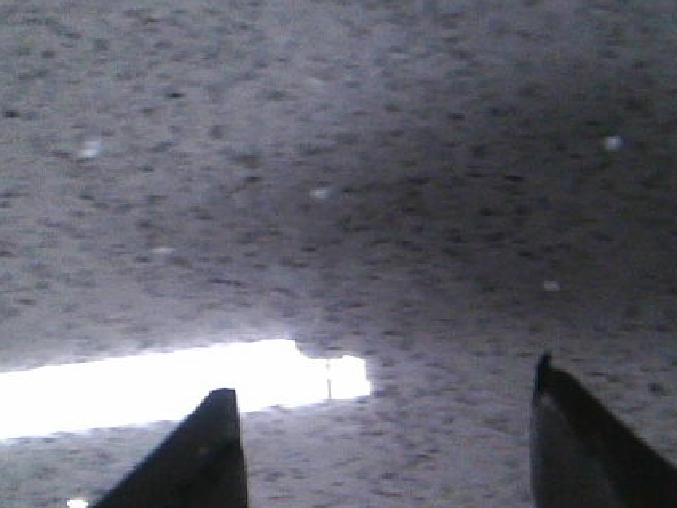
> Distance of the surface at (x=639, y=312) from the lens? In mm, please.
Somewhere near 194 millimetres.
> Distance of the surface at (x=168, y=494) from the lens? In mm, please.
Roughly 85 millimetres.
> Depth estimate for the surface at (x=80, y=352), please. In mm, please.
Maybe 206 millimetres.
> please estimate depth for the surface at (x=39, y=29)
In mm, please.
That's 196 millimetres.
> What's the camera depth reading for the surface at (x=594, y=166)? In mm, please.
Roughly 191 millimetres from the viewpoint.
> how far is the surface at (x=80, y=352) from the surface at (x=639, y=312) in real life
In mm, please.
About 141 millimetres, straight-line.
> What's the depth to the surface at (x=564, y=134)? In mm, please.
I'd say 190 millimetres.
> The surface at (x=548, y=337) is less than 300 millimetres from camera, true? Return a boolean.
True
